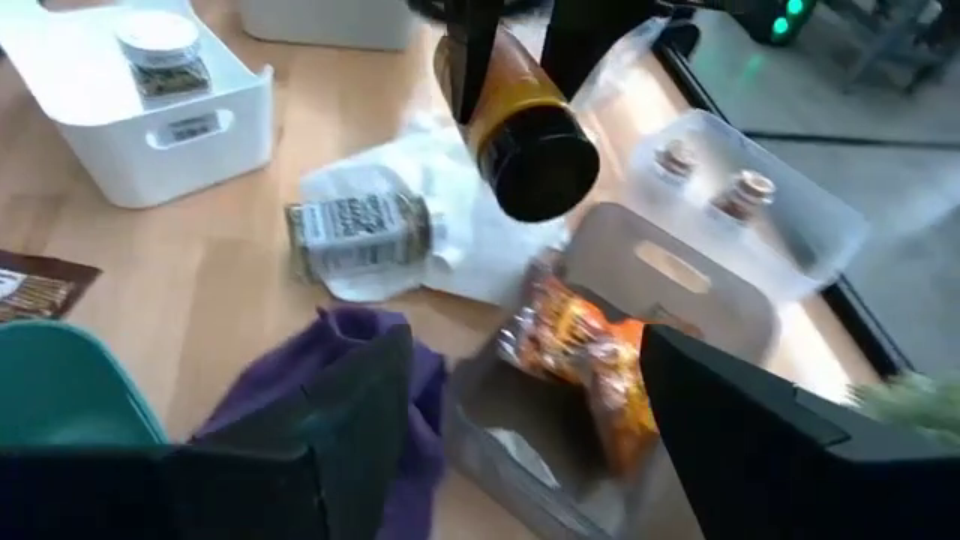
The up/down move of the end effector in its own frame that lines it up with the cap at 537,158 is 2.9cm up.
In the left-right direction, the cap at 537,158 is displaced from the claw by 1.3cm to the right.
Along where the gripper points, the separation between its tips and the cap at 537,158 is 10.3cm.
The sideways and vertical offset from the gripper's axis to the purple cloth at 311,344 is 9.9cm to the left and 7.1cm down.
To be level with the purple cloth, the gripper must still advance 13.1cm.
